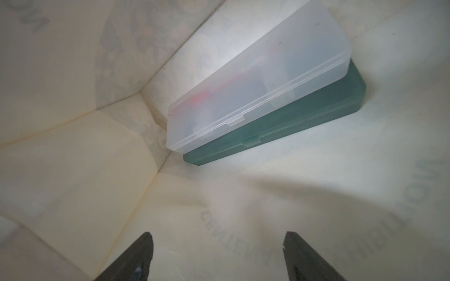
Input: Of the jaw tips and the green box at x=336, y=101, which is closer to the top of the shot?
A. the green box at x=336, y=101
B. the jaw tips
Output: A
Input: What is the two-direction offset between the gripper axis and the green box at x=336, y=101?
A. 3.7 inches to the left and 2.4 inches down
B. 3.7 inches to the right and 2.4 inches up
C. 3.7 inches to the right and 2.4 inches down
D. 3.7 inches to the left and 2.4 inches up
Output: B
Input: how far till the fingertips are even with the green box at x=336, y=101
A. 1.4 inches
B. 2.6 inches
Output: B
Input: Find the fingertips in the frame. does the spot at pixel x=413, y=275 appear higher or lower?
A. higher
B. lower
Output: B
